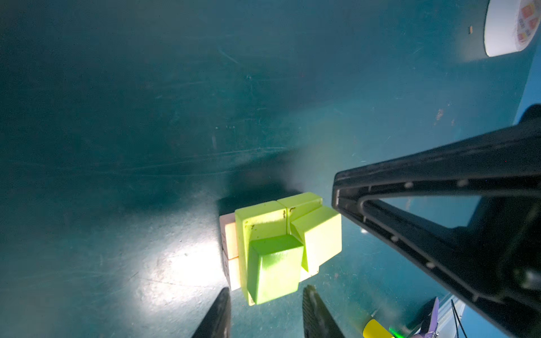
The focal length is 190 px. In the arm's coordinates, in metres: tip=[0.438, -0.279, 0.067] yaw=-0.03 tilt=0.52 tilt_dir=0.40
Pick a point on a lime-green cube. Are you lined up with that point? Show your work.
Lime-green cube: pixel (301, 203)
Going straight down, the gripper lands at: (252, 274)
Gap right in the picture ≈ 0.040 m
Gap up in the picture ≈ 0.029 m
Picture right, in the arm's axes = (cos(yaw), sin(yaw)) = (cos(-0.03), sin(-0.03)) = (1.000, -0.030)
Picture up, in the arm's axes = (-sin(yaw), cos(yaw)) = (0.030, 1.000)
Move = gap right × picture right + gap up × picture up = 0.040 × (1.000, -0.030) + 0.029 × (0.030, 1.000) = (0.041, 0.028) m
Goal = tip + move = (0.438, -0.279) + (0.041, 0.028) = (0.479, -0.251) m
Distance to move = √(0.041² + 0.028²) = 0.050 m
Lined up (within 0.02 m)? 0.050 ≥ 0.02, so no
